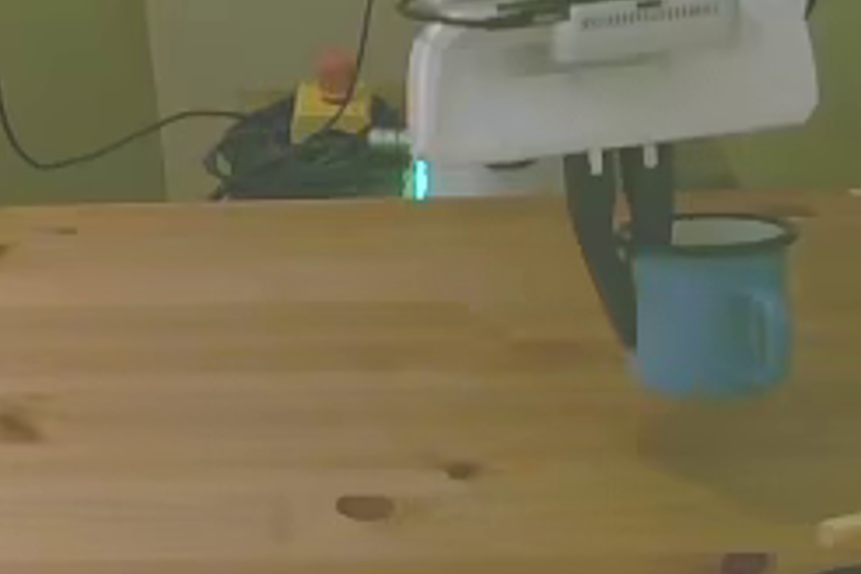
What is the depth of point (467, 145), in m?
0.66
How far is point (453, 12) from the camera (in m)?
0.66
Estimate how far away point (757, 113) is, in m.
0.67
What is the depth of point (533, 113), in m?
0.66
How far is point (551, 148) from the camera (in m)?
0.67
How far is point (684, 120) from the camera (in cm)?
67.0
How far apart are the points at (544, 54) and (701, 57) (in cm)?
7.7
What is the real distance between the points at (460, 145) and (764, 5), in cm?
16.2
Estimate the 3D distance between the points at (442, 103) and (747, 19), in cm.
15.4
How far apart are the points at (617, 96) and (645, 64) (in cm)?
2.0
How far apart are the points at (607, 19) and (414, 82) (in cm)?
9.4
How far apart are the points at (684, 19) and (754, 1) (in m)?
0.04
